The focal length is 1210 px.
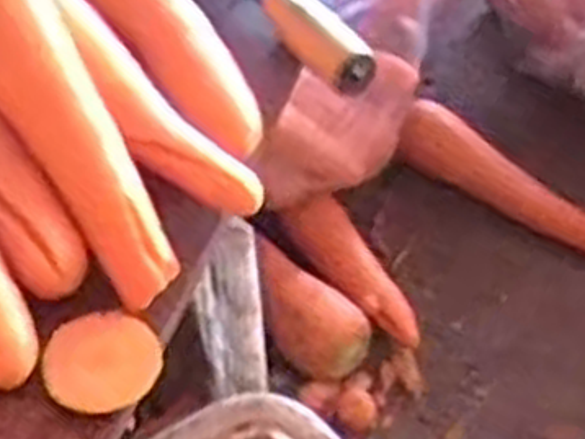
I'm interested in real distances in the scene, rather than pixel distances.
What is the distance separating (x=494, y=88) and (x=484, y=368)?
30.6 centimetres

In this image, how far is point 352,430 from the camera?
3.016ft

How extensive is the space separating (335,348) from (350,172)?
143 mm

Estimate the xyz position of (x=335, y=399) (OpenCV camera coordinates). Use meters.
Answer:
(0.032, 0.134, 0.923)

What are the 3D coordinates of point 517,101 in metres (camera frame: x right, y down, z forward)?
(0.209, -0.110, 1.135)

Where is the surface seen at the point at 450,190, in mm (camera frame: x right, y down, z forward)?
(135, -26, 1052)

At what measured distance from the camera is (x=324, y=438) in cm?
57.1

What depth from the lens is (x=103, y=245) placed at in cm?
56.6

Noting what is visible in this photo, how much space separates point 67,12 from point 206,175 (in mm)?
119

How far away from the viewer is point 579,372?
0.944m

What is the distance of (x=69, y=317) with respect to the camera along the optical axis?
1.852 feet

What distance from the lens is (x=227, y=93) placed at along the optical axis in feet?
2.047

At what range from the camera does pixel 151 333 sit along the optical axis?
0.554m

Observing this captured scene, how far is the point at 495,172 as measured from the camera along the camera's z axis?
104.7 centimetres

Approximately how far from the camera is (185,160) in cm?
59.8

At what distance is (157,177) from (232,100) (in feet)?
0.196

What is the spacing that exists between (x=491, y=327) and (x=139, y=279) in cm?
47.0

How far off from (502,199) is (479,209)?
0.069 feet
